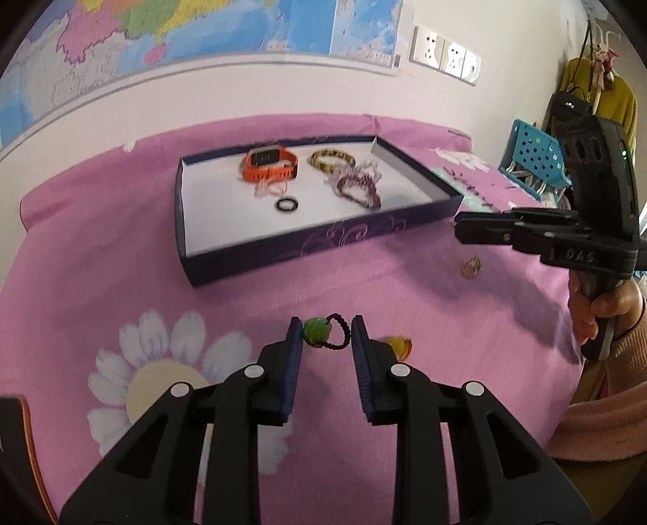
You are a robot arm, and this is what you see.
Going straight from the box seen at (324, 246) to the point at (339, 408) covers 0.125 m.
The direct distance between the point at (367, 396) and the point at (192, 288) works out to 0.148 m.
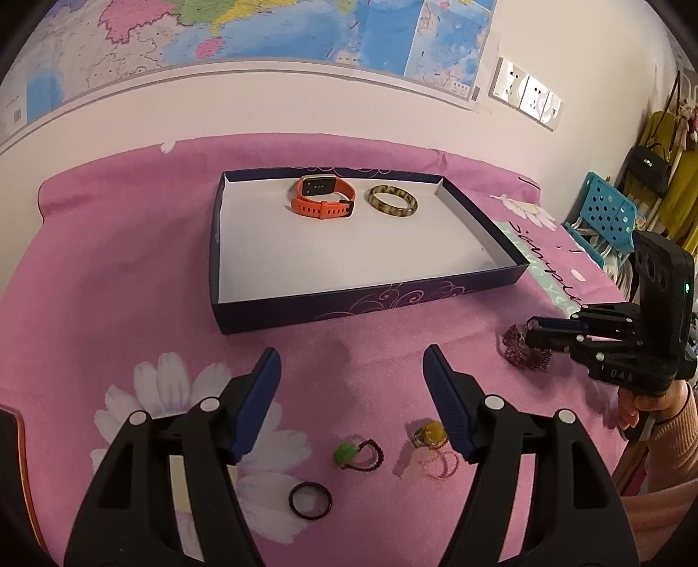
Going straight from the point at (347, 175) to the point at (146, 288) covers 0.251 m.
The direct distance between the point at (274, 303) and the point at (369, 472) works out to 0.113 m.
